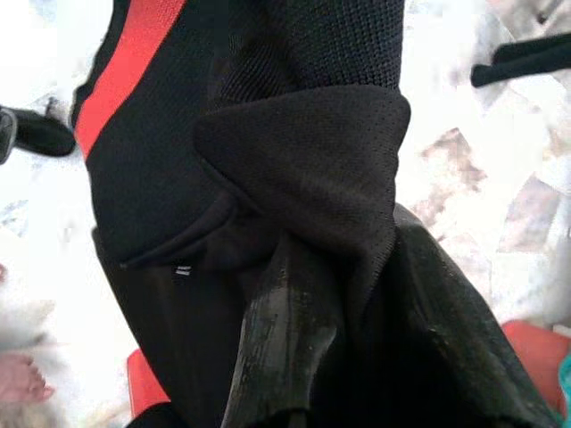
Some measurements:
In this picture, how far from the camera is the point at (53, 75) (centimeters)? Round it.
67 cm.
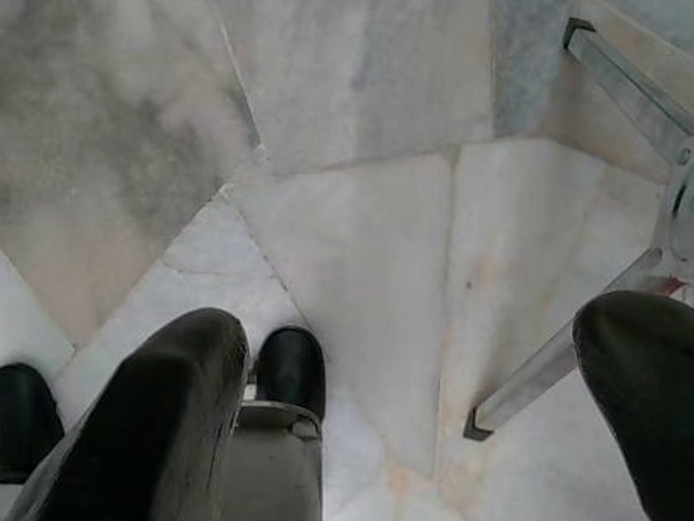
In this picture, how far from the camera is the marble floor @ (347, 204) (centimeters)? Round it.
62 cm.
